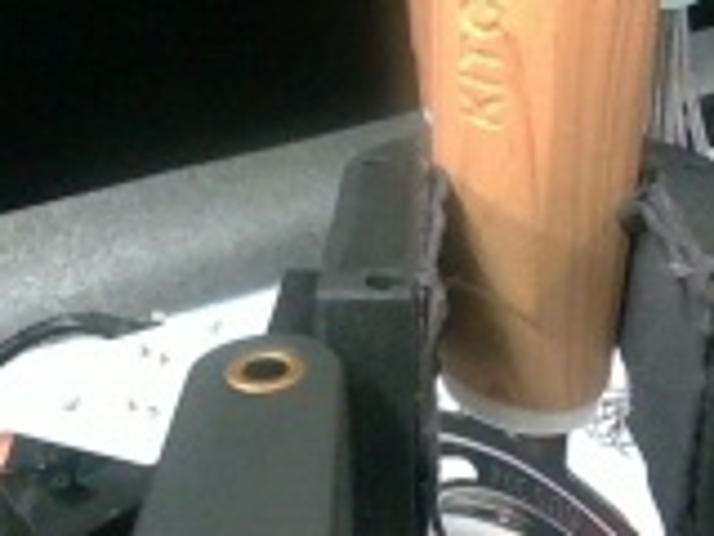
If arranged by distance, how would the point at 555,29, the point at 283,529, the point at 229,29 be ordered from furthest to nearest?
the point at 229,29
the point at 555,29
the point at 283,529

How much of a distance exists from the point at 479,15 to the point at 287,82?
1237 millimetres

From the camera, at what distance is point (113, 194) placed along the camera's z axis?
166.2cm

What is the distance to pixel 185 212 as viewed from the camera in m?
1.611

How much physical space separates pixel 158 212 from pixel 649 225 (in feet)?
5.154

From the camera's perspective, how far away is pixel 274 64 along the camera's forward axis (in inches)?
49.98

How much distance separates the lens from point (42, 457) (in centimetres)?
32.3

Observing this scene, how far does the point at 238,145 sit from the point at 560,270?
1.274 meters

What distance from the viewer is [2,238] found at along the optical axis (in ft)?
5.310

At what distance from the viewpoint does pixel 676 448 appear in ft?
0.277

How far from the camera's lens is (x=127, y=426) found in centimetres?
31.9

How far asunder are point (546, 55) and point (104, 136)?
1236mm

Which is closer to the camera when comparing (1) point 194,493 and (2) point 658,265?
(1) point 194,493

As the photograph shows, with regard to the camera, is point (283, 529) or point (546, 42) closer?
point (283, 529)

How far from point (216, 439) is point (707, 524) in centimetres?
4.3

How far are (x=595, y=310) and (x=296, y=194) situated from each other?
4.986ft

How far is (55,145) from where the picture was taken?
4.112 ft

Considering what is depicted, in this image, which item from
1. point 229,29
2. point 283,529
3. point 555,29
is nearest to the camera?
point 283,529

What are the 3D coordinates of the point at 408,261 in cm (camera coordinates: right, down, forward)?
(0.4, -0.1, 8.0)

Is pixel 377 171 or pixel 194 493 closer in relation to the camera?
pixel 194 493

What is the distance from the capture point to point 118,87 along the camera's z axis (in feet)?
4.012

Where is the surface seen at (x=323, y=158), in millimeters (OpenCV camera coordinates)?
(-55, -190, 1672)

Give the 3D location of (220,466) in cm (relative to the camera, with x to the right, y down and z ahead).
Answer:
(-0.8, 1.2, 6.4)
